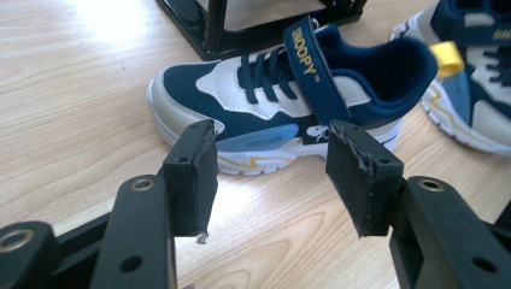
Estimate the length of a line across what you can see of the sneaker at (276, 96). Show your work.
Physical size ~ 19.7 cm
Edges: (156, 120), (435, 66)
Size in pixels = sqrt((435 - 156)**2 + (120 - 66)**2) = 284 px
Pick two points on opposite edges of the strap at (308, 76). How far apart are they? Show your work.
Physical size ~ 2.1 cm
Edges: (297, 81), (328, 68)
Size in pixels = sqrt((328 - 297)**2 + (81 - 68)**2) = 34 px
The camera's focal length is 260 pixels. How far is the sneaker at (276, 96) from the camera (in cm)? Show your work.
Distance from the camera = focal length * physical size / size in pixels = 260 * 19.7 / 284 = 18.0 cm
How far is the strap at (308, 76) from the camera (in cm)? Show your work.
Distance from the camera = focal length * physical size / size in pixels = 260 * 2.1 / 34 = 16.1 cm
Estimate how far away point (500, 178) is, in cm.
28.2
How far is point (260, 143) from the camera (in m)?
0.19
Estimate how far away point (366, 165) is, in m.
0.08
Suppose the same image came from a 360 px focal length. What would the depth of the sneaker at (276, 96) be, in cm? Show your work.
Distance from the camera = focal length * physical size / size in pixels = 360 * 19.7 / 284 = 25.0 cm
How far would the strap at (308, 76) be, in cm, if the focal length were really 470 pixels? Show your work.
Distance from the camera = focal length * physical size / size in pixels = 470 * 2.1 / 34 = 29.0 cm
